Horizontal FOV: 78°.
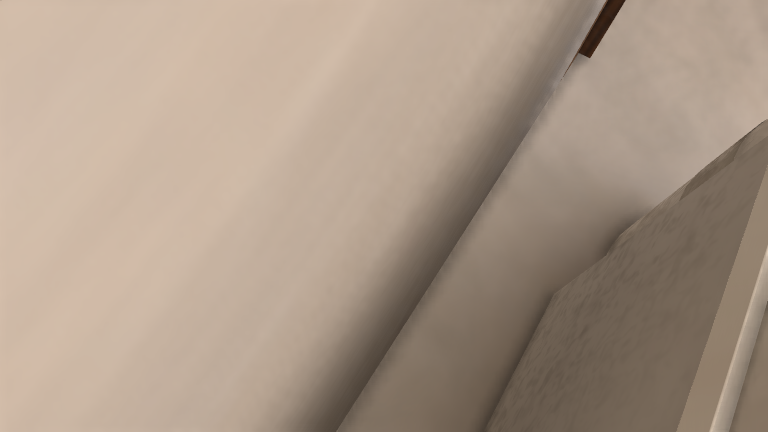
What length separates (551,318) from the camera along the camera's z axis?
1.183 meters

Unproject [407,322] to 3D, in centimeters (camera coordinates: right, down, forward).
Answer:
(6.3, 28.4, 126.9)

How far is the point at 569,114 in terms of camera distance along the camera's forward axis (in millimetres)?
1596

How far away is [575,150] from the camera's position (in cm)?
153.4

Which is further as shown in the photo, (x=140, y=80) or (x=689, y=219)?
(x=689, y=219)

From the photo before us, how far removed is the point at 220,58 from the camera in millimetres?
80

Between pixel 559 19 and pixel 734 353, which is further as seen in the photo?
pixel 559 19

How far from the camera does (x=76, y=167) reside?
6.6 centimetres

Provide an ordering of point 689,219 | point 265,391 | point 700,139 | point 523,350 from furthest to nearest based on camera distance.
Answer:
point 700,139, point 523,350, point 689,219, point 265,391

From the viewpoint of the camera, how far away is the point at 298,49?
99 millimetres

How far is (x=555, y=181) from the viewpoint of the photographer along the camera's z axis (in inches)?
58.29

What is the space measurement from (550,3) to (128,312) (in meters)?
0.400

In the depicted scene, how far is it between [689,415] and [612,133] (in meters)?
1.390

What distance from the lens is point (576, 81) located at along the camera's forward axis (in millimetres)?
1659

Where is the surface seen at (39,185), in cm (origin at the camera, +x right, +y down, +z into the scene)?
(-4.5, -0.4, 6.3)

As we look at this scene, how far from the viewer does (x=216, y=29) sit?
7.6 cm

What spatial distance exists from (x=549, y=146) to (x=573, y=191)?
17.1cm

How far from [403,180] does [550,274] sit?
47.03 inches

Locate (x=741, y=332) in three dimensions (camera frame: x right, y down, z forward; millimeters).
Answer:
(267, 87, 356)

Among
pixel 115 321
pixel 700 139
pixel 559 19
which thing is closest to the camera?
pixel 115 321

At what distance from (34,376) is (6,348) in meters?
0.012

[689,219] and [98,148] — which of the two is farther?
[689,219]

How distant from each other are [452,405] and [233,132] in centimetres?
121.2
